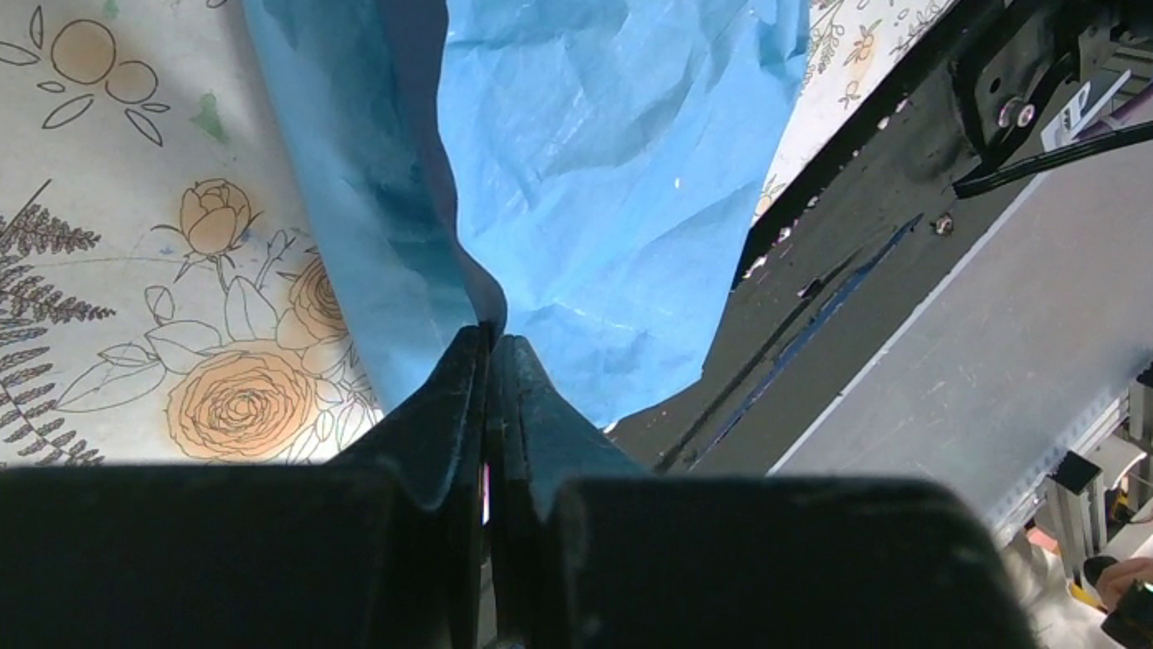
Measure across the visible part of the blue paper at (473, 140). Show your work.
True span ≈ 11.5 cm
Edges: (286, 140), (777, 140)
Apparent span = 777 − 286 = 491 px
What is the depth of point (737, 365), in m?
0.299
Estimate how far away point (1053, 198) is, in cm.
36.7
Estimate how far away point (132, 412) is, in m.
0.180
